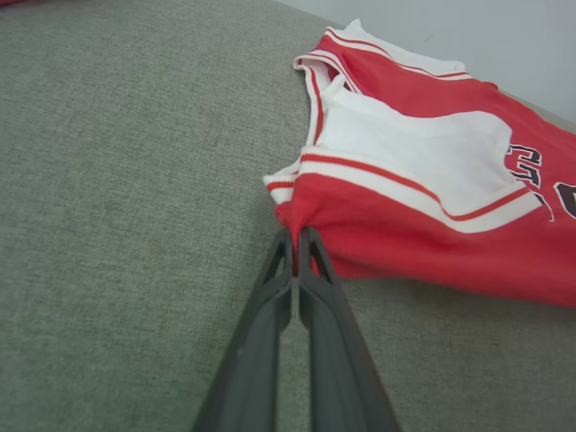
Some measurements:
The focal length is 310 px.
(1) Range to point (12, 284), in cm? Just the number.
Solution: 9.8
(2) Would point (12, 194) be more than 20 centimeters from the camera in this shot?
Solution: no
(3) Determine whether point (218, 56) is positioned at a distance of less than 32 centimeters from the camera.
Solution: yes
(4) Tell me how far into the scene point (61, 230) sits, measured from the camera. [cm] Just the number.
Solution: 11.0
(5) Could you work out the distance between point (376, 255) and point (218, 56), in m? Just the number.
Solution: 0.161
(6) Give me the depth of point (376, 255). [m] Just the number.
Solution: 0.107
